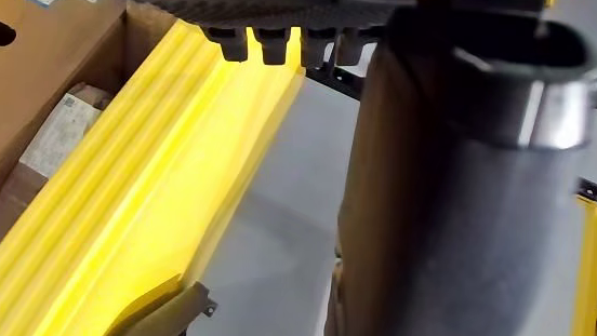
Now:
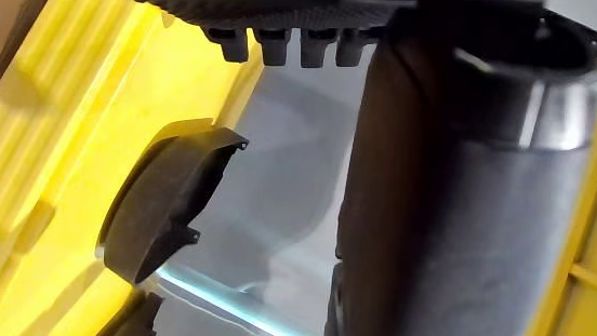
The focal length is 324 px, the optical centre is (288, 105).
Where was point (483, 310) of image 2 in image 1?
moved
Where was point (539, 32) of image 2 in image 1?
on the gripper
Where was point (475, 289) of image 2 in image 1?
moved
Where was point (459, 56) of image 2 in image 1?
on the gripper
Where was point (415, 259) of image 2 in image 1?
on the gripper
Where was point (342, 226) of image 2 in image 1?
on the gripper
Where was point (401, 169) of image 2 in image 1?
on the gripper
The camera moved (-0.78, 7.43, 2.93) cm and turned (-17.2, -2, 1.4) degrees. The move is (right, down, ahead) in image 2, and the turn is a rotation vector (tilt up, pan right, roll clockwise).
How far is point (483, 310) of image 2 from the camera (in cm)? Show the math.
Same point in image 1: it moved, so can't triangulate
Depth by eye ≈ 5.2 cm
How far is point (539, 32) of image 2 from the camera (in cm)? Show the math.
Same point in image 1: it moves with the camera, so can't triangulate
Depth by eye ≈ 4.7 cm
